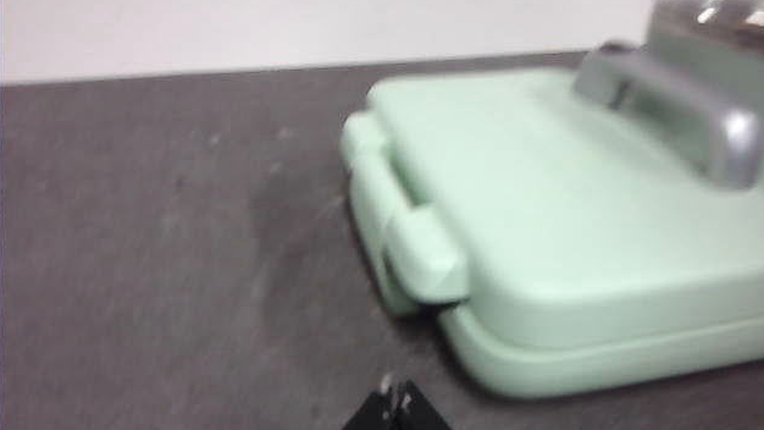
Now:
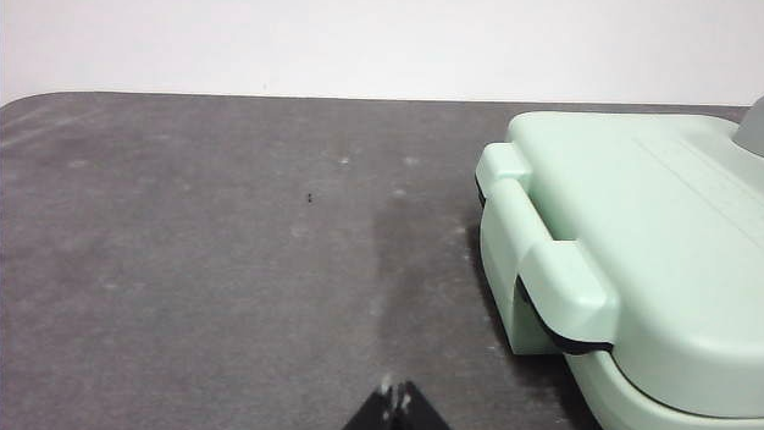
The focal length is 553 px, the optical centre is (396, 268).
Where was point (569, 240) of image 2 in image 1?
[426, 204]
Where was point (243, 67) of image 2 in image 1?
[93, 47]
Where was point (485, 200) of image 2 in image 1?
[350, 173]
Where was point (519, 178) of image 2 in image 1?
[379, 149]
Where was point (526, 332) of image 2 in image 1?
[399, 296]
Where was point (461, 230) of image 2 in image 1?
[339, 200]
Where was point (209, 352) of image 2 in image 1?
[84, 359]
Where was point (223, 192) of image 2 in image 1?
[84, 187]
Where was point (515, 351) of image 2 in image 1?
[393, 313]
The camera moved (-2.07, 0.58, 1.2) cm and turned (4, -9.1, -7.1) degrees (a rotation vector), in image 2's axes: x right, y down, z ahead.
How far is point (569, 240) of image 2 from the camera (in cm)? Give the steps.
Same point in image 1: (426, 204)
Lens distortion: small
With the camera's turn undone = (426, 204) rotated by (-4, 9.1, 7.1) degrees = (521, 252)
Parallax in x = 521 - 569 = -48 px
Pixels from centre = 521 - 396 = 125 px
Depth = (focal length * move right - pixels from centre * move ahead) / parallax = (553 * (-2.07) - 125 * 1.2) / (-48) = (-1144.71 - 150) / (-48) = -1294.71 / (-48) = 27.0 cm
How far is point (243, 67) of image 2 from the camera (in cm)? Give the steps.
Same point in image 1: (93, 47)
Lens distortion: small
With the camera's turn undone = (93, 47) rotated by (-4, 9.1, 7.1) degrees = (229, 76)
Parallax in x = 229 - 243 = -14 px
Pixels from centre = 229 - 396 = -167 px
Depth = (focal length * move right - pixels from centre * move ahead) / parallax = (553 * (-2.07) - (-167) * 1.2) / (-14) = (-1144.71 - (-200.4)) / (-14) = -944.31 / (-14) = 67.5 cm
